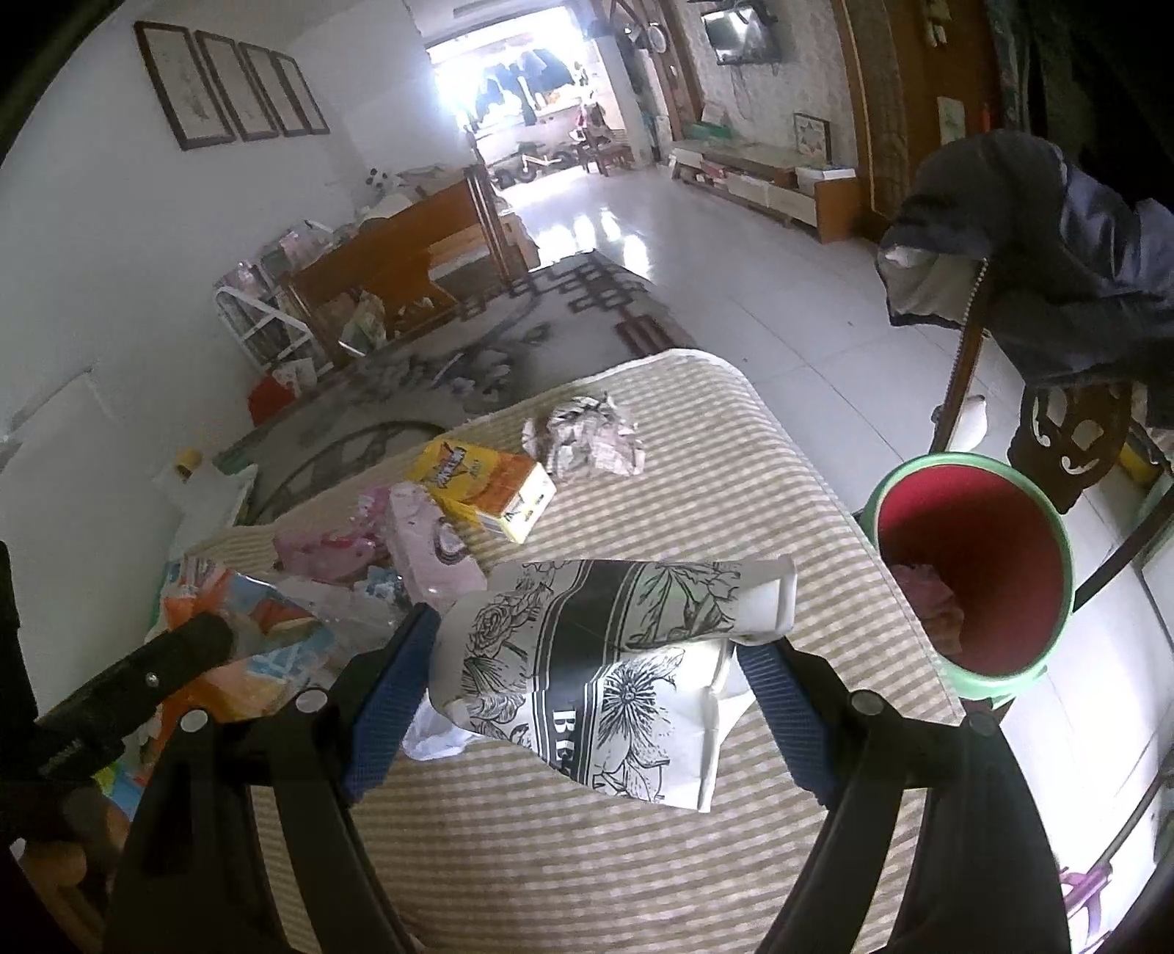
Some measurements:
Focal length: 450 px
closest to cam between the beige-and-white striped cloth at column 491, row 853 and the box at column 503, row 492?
beige-and-white striped cloth
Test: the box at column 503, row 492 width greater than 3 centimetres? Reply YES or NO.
YES.
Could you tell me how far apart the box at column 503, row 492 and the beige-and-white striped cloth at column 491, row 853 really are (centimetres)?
25.0
